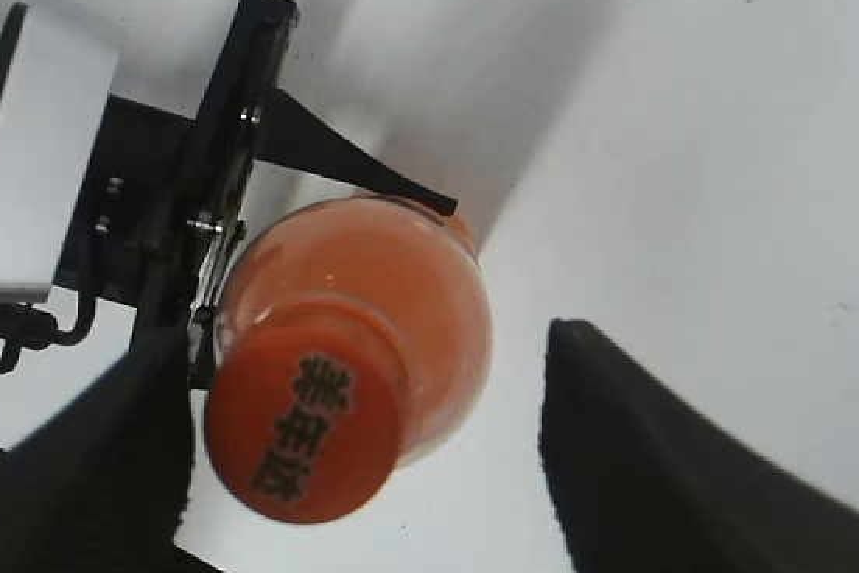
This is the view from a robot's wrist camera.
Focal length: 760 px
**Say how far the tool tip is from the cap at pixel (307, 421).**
2.0 centimetres.

